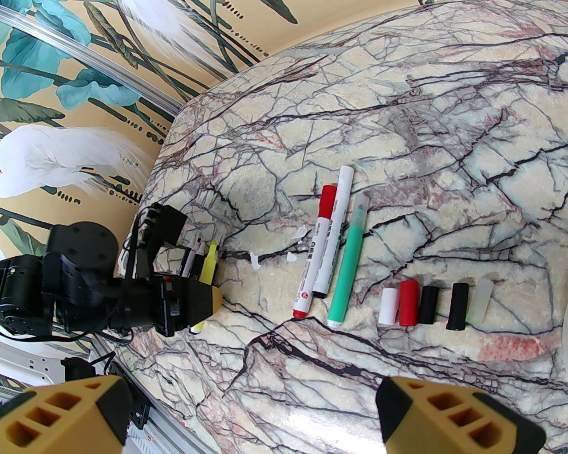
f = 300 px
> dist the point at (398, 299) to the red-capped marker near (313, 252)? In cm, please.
approx. 10.2 cm
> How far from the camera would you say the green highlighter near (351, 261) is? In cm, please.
approx. 27.1 cm
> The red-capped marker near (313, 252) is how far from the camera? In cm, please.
approx. 29.9 cm
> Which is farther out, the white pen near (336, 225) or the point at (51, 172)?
the point at (51, 172)
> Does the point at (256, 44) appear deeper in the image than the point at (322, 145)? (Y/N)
Y
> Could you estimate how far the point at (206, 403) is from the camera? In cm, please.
approx. 34.2 cm
